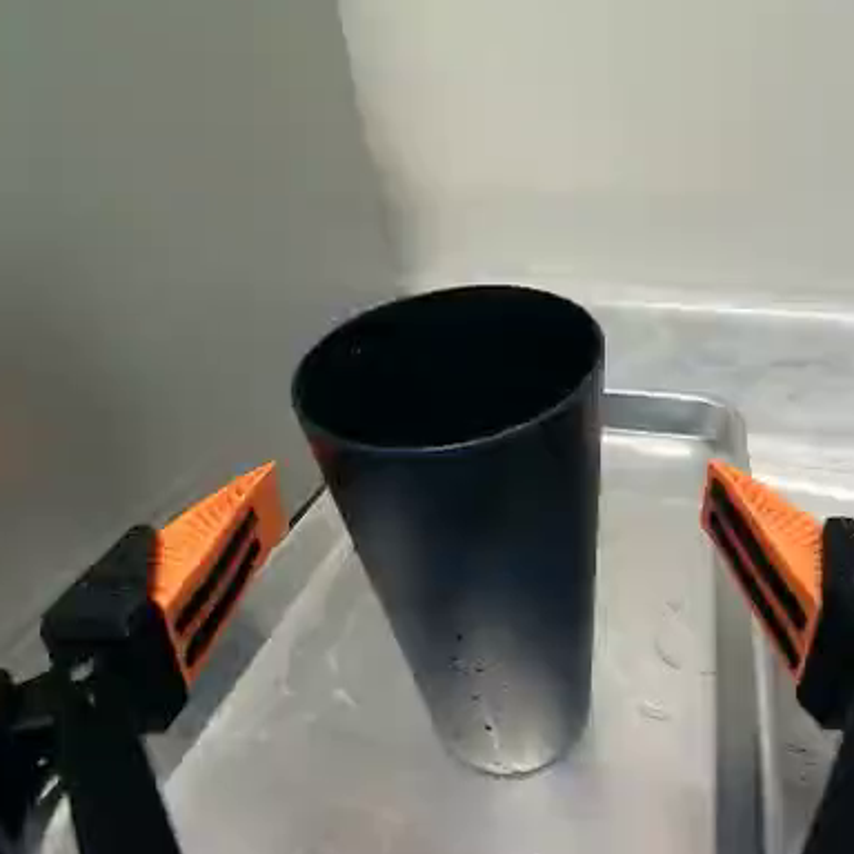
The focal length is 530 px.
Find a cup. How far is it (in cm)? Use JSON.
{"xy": [501, 559], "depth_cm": 13.6}
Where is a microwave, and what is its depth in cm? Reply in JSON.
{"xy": [47, 292], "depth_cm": 17.3}
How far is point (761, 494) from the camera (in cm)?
15.3
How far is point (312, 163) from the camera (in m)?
0.280
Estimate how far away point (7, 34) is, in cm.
15.5
